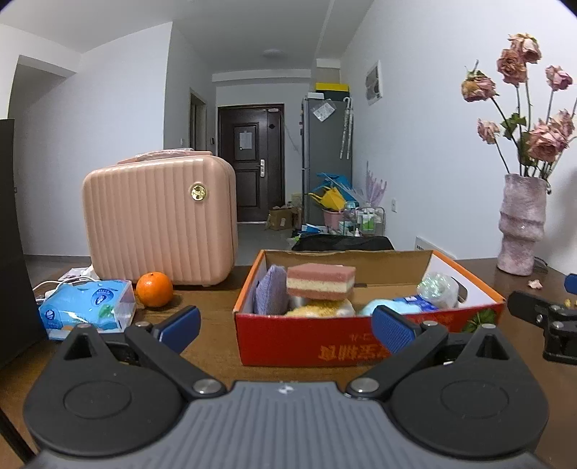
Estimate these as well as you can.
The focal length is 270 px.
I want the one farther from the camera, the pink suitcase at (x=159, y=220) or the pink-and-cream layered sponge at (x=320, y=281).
the pink suitcase
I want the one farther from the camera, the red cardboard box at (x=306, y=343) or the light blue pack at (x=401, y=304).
the light blue pack
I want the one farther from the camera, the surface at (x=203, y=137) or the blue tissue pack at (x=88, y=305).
the surface at (x=203, y=137)
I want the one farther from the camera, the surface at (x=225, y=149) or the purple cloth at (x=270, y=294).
the surface at (x=225, y=149)
